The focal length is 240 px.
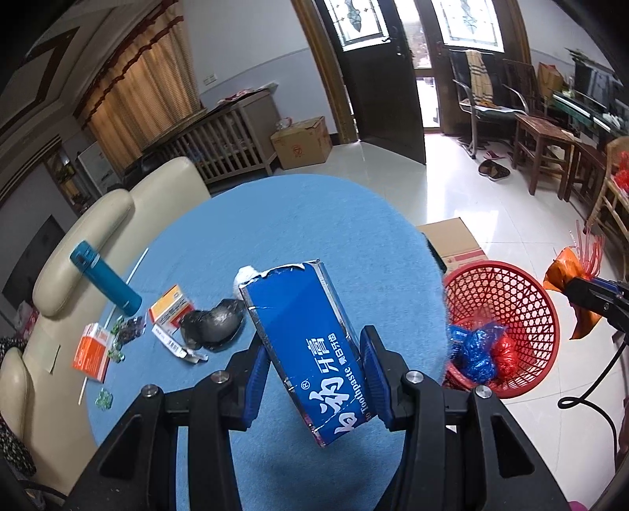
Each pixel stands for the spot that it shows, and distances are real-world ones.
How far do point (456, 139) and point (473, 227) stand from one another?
138.4 centimetres

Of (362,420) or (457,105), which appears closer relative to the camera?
(362,420)

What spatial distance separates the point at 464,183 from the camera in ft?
4.452

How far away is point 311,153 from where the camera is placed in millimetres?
2050

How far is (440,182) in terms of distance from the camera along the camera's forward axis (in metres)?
1.433

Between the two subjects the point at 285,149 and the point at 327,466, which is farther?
the point at 285,149

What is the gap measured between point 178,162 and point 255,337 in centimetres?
106.8

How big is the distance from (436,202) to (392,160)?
0.699 metres

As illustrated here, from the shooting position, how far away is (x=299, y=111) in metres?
2.105

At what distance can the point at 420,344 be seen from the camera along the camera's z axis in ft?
0.849

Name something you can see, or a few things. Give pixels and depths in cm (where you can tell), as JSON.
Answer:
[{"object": "dark crumpled bag", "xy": [214, 324], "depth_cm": 31.6}, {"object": "white paper wad", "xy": [246, 275]}, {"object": "teal bottle", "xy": [104, 283]}, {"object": "cardboard carton", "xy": [452, 240], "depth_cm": 55.5}, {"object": "red basket", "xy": [511, 283], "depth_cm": 33.0}, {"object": "blue table", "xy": [299, 220], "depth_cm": 49.4}]

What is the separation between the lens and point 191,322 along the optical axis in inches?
12.99

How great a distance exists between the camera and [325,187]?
558 mm

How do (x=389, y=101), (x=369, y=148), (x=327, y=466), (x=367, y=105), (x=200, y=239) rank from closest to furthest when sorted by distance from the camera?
1. (x=327, y=466)
2. (x=200, y=239)
3. (x=389, y=101)
4. (x=367, y=105)
5. (x=369, y=148)

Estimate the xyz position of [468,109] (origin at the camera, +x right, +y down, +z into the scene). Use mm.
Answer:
(1261, -1307, 1336)

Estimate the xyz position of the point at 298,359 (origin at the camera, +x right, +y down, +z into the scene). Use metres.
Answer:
(-0.006, 0.039, 0.100)

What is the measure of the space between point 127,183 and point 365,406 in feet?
14.283

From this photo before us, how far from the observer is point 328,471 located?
18.9cm
